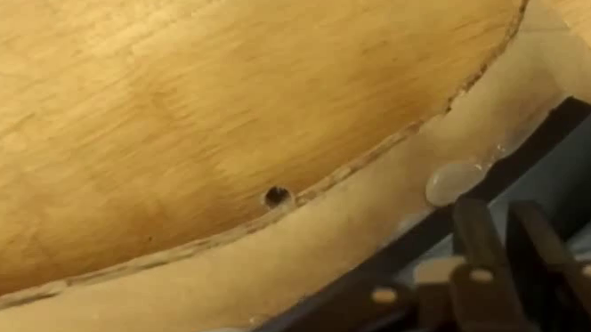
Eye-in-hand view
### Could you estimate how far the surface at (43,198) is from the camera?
26 centimetres

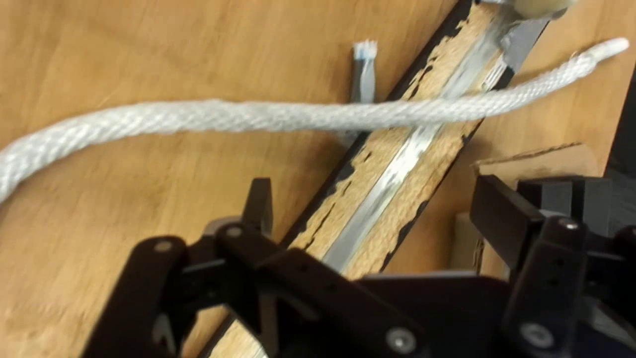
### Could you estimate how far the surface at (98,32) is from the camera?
21 centimetres

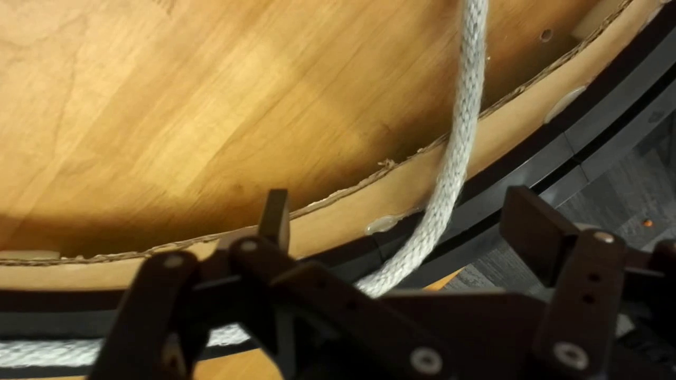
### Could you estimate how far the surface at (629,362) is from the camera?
7 centimetres

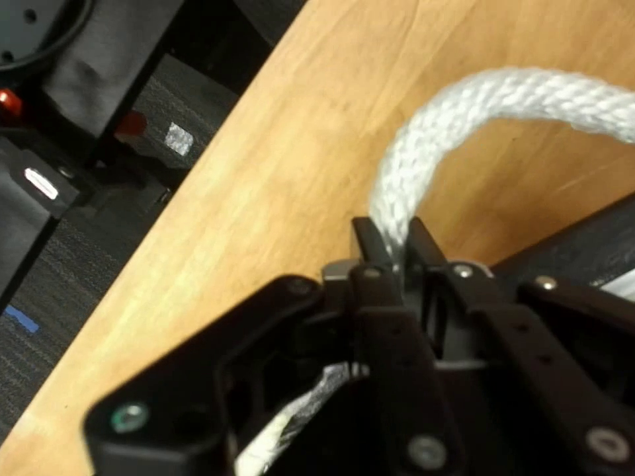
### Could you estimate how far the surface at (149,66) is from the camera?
29 centimetres

